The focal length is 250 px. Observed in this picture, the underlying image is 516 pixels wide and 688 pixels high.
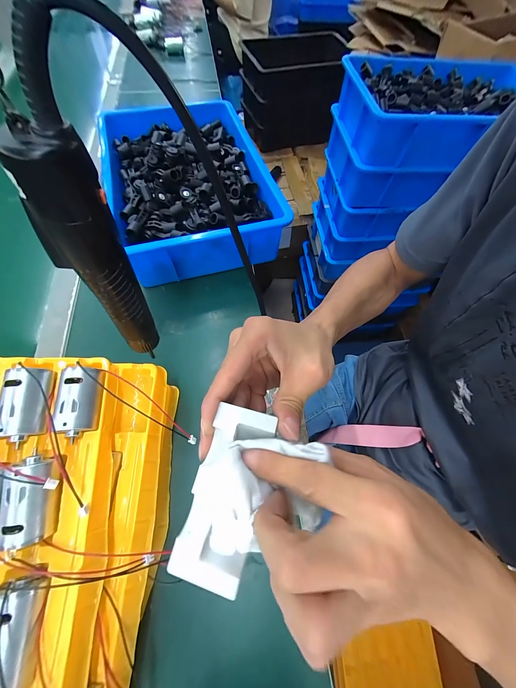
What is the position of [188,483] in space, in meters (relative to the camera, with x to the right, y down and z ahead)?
(-0.086, 0.175, 0.309)

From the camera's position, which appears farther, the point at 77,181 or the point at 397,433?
the point at 397,433

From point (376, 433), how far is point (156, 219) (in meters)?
0.467

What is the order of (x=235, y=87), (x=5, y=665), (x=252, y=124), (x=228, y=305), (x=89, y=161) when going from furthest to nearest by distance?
(x=235, y=87)
(x=252, y=124)
(x=228, y=305)
(x=5, y=665)
(x=89, y=161)

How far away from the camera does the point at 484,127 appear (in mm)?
437

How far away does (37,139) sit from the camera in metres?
0.113

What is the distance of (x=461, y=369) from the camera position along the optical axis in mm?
260

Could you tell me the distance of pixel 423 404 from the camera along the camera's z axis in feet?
1.130

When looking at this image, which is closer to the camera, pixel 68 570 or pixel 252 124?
pixel 68 570

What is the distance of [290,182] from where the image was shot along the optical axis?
3.221 feet

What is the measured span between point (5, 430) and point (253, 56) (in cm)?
126.7

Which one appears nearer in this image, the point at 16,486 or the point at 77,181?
the point at 77,181

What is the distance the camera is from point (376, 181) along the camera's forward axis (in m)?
0.512

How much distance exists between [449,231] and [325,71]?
3.734 feet

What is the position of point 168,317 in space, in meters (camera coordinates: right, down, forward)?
(-0.143, -0.042, 0.395)

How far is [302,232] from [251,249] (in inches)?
25.98

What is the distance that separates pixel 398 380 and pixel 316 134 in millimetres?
1180

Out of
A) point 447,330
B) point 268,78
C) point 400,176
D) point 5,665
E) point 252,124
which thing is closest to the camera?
point 5,665

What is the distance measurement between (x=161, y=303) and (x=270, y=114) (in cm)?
100.2

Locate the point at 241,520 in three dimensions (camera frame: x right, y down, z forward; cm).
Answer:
(-0.8, 8.9, 12.4)

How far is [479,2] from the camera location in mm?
753

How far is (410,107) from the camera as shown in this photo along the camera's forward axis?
0.461 m

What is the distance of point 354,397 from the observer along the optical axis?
424 millimetres
